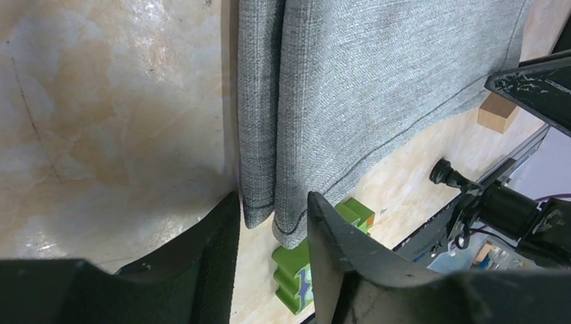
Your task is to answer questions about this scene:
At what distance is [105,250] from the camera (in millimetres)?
118

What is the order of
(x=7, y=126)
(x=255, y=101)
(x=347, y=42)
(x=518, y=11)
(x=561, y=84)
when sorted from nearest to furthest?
(x=7, y=126), (x=255, y=101), (x=347, y=42), (x=561, y=84), (x=518, y=11)

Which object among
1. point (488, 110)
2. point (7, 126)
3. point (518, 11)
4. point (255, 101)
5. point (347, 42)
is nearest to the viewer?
point (7, 126)

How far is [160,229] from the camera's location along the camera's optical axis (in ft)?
0.428

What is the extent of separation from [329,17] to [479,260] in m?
0.736

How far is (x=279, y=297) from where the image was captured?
22.4 cm

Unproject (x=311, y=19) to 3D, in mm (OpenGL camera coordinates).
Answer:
(9, 48, -118)

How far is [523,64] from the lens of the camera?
0.896ft

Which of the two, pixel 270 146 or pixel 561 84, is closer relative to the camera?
pixel 270 146

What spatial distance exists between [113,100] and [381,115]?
0.147 m

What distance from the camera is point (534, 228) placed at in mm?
469

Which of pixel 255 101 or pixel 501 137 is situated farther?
pixel 501 137

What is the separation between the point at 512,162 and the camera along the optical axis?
1.880 feet

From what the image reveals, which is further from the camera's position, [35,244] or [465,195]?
[465,195]

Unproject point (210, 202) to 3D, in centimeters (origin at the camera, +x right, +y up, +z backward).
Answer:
(-3.0, -1.6, -14.3)

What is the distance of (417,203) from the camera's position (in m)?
0.348

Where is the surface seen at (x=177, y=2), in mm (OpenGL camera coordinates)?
(-29, 43, -94)

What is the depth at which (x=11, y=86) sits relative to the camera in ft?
0.253

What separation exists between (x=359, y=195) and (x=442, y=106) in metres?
0.089

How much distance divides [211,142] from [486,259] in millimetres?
741

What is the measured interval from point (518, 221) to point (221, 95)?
499mm

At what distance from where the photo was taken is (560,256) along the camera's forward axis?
0.439m

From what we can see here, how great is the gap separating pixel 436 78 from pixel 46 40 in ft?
0.694
